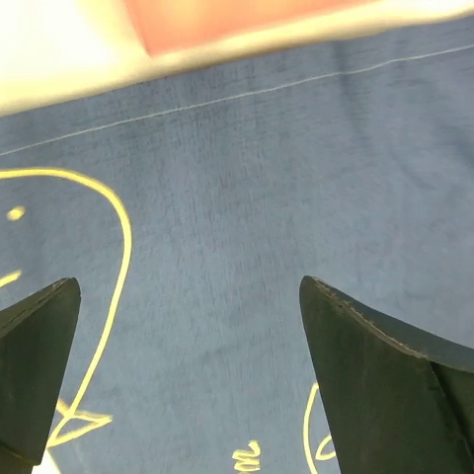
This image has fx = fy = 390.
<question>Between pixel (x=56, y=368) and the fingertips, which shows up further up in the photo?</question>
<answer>the fingertips</answer>
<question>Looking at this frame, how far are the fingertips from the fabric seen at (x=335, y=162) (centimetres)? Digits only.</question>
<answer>16.6</answer>
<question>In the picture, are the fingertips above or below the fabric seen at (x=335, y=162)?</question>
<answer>below</answer>
